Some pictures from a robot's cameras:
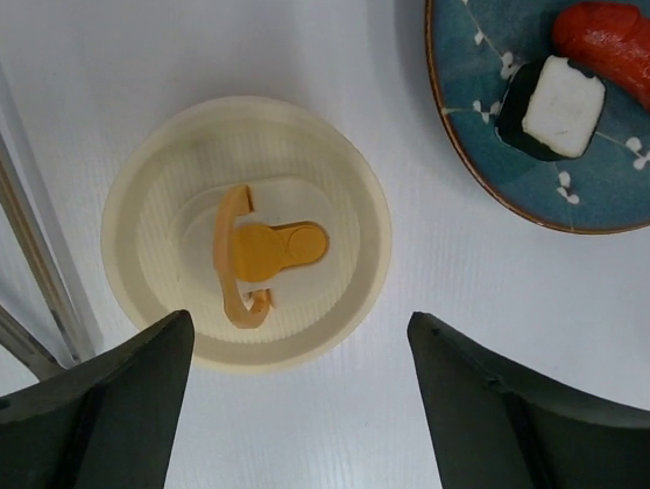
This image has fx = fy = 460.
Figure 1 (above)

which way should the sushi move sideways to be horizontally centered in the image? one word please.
left
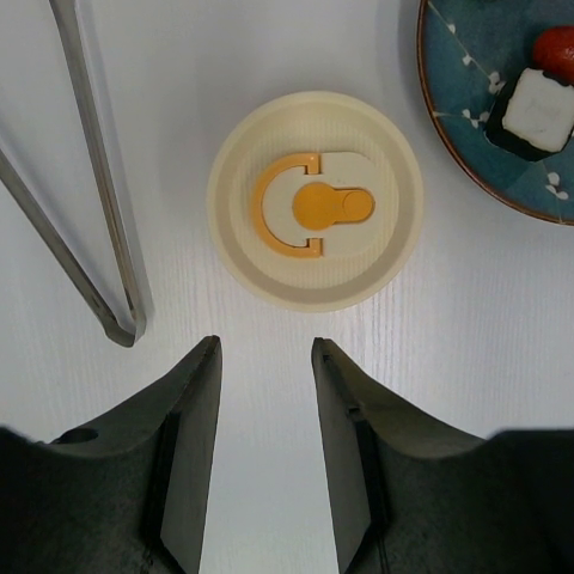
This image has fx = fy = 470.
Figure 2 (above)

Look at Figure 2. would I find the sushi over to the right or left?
right
